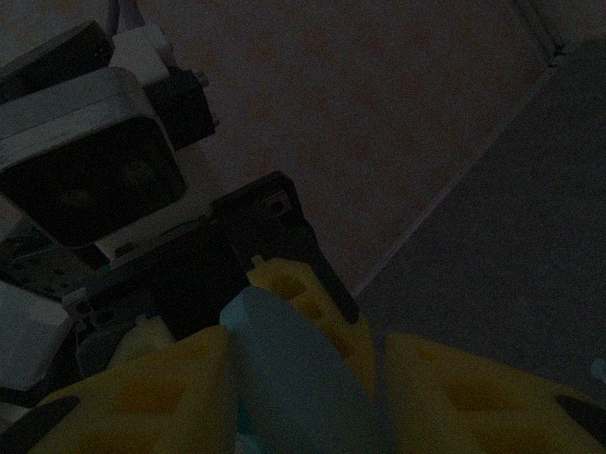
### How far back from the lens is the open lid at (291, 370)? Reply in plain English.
Around 0.080m.

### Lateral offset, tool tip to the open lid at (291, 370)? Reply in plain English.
I'd say 0.005m left.

